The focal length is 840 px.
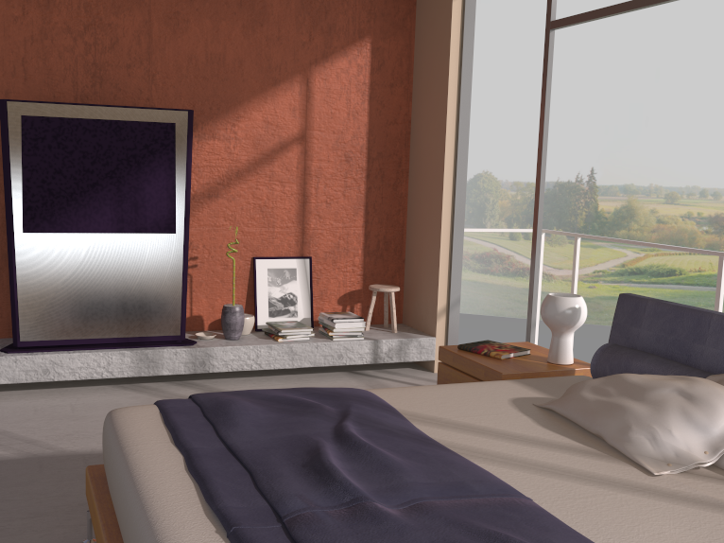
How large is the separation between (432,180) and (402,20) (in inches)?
50.4

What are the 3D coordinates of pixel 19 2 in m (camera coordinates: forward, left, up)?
(5.42, 2.25, 1.76)

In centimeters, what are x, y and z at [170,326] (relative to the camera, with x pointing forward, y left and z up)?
(559, 129, -37)

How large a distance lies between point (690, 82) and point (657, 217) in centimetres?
339

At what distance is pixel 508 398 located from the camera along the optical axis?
3483 millimetres

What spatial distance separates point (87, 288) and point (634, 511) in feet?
13.0

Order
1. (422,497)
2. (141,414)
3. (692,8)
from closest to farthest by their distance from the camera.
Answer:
(422,497)
(141,414)
(692,8)

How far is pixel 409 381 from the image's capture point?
237 inches

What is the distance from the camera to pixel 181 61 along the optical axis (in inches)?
231

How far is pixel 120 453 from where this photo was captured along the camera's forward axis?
2.67 metres

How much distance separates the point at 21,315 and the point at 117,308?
1.96 feet

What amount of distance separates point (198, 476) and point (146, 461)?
0.81 feet

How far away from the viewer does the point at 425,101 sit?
21.0 feet

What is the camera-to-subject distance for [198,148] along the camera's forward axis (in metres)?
6.00

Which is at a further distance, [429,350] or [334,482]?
[429,350]

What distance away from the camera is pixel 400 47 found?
6.51 m

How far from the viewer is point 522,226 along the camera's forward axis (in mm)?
22754

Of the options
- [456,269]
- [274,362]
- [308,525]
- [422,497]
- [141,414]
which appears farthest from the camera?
[456,269]

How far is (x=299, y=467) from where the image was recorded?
2465mm

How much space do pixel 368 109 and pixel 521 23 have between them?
56.2 feet

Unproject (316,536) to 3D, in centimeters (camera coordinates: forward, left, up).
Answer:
(201, 11, -64)

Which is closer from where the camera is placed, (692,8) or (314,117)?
(314,117)

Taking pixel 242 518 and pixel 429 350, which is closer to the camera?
pixel 242 518
